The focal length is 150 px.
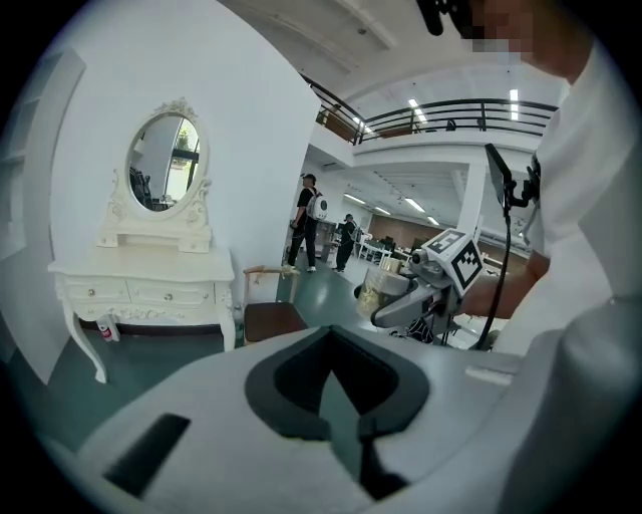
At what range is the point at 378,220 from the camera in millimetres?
5041

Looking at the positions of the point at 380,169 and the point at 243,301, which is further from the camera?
the point at 380,169

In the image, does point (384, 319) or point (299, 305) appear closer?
point (384, 319)

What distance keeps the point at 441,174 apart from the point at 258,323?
3.41 m

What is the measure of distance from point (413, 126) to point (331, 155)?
1.70 meters

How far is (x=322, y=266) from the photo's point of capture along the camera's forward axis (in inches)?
124.76

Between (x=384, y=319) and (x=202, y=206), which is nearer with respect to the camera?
(x=384, y=319)

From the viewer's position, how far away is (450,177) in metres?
2.05

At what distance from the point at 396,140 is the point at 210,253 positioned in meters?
3.13

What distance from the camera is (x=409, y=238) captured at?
14.846 ft

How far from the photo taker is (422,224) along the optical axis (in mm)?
4250

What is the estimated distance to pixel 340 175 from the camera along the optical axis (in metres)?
3.66

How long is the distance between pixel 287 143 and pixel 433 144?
2346mm

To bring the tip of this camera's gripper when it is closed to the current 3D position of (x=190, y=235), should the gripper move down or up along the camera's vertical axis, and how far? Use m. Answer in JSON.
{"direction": "up", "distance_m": 0.174}

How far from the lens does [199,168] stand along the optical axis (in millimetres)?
655

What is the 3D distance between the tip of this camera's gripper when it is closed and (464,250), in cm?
19.9

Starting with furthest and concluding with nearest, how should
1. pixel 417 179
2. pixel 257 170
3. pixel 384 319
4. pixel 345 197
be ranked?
pixel 345 197 > pixel 417 179 > pixel 257 170 > pixel 384 319

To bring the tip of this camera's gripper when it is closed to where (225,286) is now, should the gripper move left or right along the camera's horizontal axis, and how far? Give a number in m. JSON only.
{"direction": "left", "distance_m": 0.460}

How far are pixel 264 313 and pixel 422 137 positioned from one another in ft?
10.39

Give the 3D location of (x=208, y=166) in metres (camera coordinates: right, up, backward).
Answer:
(-0.687, 0.541, -0.697)

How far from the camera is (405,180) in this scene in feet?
9.50

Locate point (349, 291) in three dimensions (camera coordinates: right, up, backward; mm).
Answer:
(432, -575, -2423)

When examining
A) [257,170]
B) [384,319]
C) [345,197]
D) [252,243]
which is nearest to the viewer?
[384,319]

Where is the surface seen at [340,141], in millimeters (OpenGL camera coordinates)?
(338, 2257, -2529)

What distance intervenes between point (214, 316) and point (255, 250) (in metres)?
0.55

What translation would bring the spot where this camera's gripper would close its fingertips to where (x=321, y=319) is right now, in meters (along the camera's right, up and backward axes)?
(-0.028, -0.675, -1.557)

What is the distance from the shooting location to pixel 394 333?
4.854 feet
